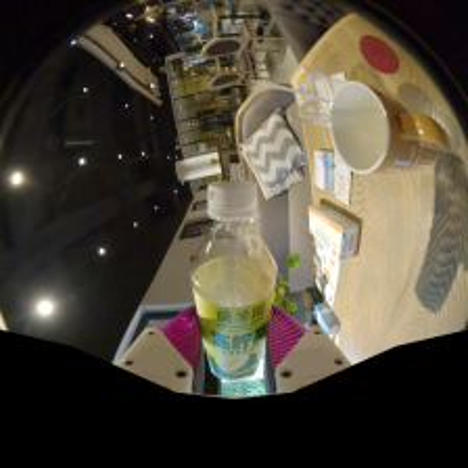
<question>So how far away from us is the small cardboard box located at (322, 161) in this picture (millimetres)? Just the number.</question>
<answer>360</answer>
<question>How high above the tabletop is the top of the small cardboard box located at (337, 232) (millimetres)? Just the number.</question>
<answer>50</answer>
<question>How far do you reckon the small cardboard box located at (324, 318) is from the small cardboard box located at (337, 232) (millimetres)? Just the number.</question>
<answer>285</answer>
